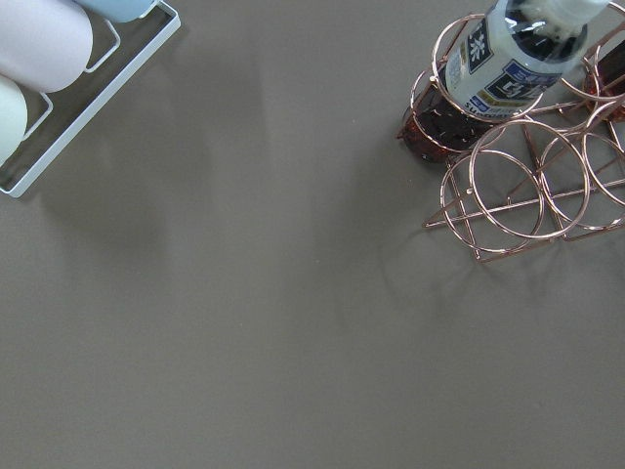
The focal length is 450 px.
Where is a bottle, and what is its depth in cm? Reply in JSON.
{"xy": [525, 43], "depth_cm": 25.7}
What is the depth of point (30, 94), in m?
0.413
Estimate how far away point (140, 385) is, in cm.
37.6
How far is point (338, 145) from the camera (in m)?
0.431
